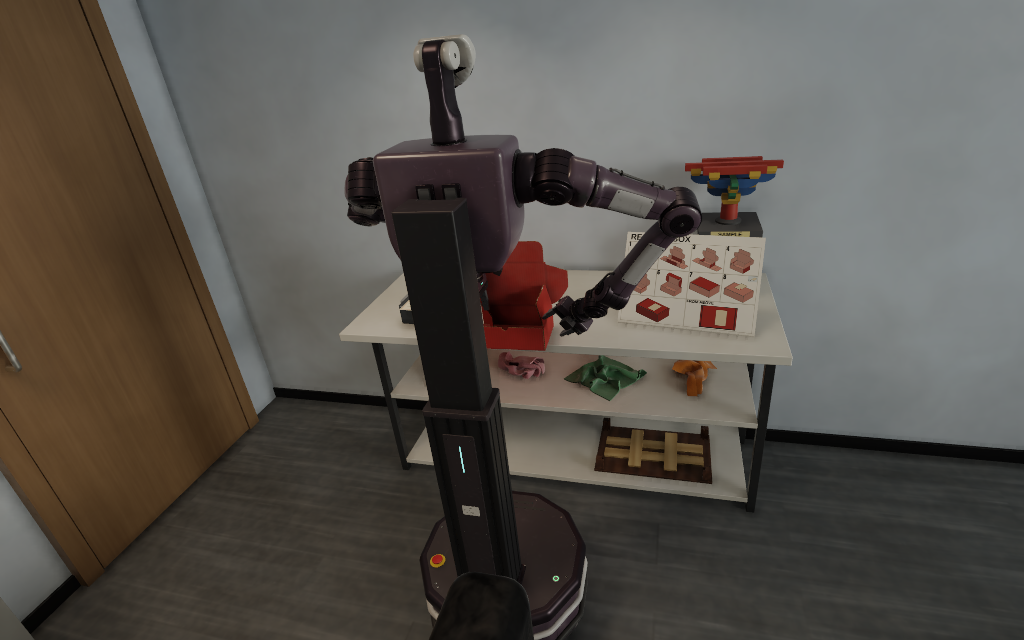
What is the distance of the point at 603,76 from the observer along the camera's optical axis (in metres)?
1.921

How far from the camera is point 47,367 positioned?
192.3 cm

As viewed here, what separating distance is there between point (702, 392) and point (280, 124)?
202.3 centimetres

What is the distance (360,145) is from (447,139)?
1244 millimetres

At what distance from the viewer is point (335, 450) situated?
2657 millimetres

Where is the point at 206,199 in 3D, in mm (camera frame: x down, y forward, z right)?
(-565, 2606, -1433)

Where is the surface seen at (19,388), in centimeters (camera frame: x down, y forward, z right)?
(22.7, 184.2, -163.3)

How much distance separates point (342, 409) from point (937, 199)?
2.707 meters

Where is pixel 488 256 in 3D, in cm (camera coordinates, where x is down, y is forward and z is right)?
(-13.9, 121.6, -5.1)

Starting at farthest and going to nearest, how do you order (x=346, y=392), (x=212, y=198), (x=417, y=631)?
(x=346, y=392) → (x=212, y=198) → (x=417, y=631)

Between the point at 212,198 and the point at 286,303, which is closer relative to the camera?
the point at 212,198

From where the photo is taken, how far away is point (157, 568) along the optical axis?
213.5 centimetres

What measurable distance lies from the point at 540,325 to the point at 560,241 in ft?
1.678

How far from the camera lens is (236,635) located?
6.089ft

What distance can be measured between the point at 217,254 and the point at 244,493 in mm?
1132

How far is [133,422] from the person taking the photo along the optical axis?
2.242 m

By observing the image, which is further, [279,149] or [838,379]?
[279,149]

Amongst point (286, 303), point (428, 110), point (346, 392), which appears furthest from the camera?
point (346, 392)

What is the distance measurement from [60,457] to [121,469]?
0.832 feet

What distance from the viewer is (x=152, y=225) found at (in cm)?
229.0

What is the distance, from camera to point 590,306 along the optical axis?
1495 mm

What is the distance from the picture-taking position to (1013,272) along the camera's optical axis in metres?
1.881

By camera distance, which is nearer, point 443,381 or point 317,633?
point 443,381
